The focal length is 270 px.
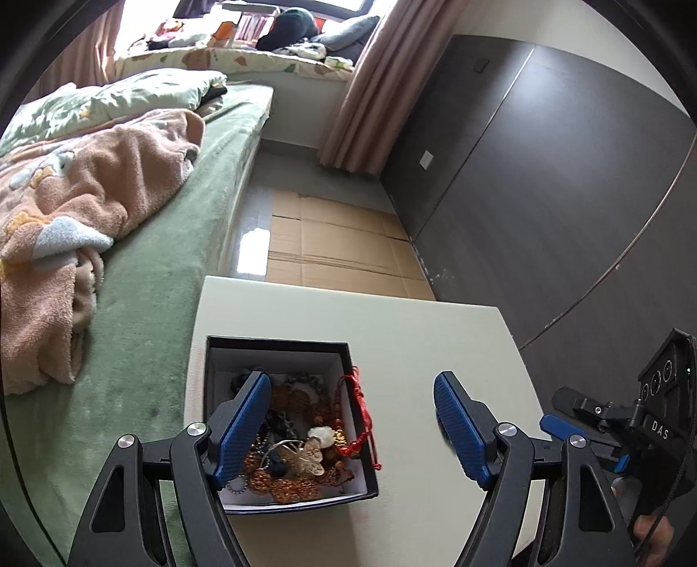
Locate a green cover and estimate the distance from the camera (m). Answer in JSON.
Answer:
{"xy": [174, 244], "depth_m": 0.263}

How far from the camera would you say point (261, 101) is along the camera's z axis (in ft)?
2.59

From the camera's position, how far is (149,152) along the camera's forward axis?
252mm

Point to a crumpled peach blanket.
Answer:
(87, 205)

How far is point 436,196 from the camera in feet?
3.68

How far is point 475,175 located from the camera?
0.89 metres

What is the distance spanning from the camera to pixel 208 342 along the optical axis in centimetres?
15.7

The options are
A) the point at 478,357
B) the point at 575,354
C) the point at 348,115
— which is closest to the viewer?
the point at 478,357

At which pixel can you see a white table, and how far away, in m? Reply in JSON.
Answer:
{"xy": [392, 323], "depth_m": 0.311}

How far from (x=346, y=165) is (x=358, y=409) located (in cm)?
157.3

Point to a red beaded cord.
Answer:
(362, 410)

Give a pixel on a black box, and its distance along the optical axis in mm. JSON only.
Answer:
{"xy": [279, 347], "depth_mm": 184}

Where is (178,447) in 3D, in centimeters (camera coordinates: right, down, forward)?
(-5.2, 4.3, 6.0)

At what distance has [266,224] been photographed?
1019mm

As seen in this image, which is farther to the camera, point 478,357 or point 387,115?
point 387,115

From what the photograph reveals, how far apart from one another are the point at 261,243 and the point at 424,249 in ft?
2.36

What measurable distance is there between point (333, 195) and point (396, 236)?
0.40m

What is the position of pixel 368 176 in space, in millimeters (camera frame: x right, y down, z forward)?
(118, -850, 1653)

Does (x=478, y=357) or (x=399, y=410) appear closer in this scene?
(x=399, y=410)

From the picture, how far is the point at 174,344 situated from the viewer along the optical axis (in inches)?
7.98

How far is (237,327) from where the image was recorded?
0.23 metres

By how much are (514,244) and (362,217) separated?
0.77m
